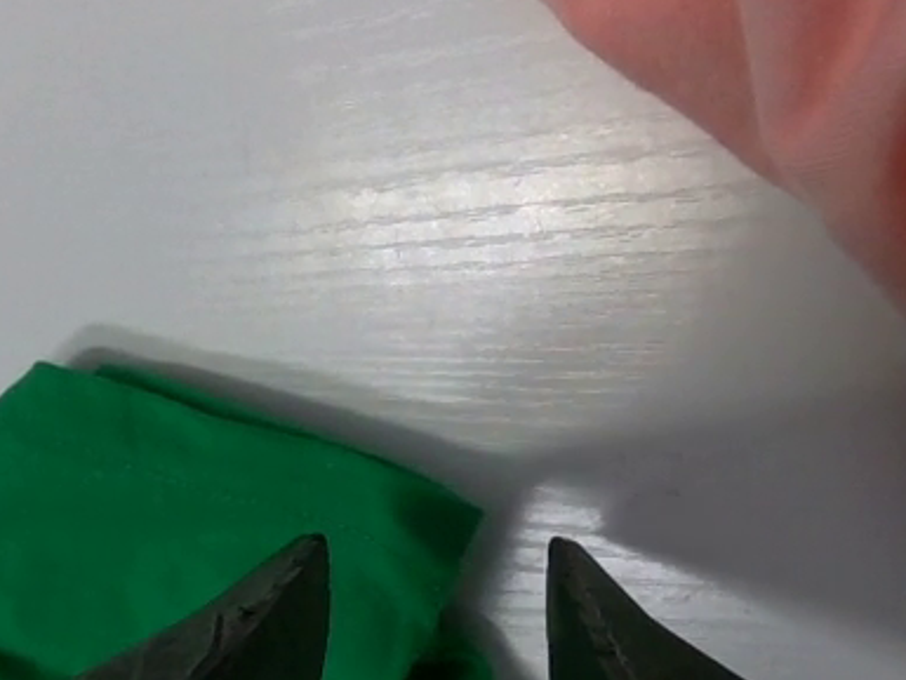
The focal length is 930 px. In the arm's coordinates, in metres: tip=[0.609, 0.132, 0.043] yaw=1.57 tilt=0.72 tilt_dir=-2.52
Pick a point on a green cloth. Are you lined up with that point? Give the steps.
Green cloth: at (107, 497)
Spot straight below the gripper: (464, 537)
Error right in the picture ≈ -0.086 m
Error up in the picture ≈ -0.008 m (measured parallel to the ground, though from here the point appears above the landing spot)
Picture right, in the arm's axes = (cos(yaw), sin(yaw)) = (cos(1.57), sin(1.57)) = (0.001, 1.000)
Picture up, in the arm's axes = (-sin(yaw), cos(yaw)) = (-1.000, 0.001)
Move = error right · picture right + error up · picture up = -0.086 · (0.001, 1.000) + (-0.008) · (-1.000, 0.001) = (0.008, -0.086) m
New position = tip + move = (0.609, 0.132) + (0.008, -0.086) = (0.617, 0.046) m
Length of the move = √(0.008² + (-0.086)²) = 0.086 m
Lined up (within 0.02 m)? 0.086 ≥ 0.02, so no
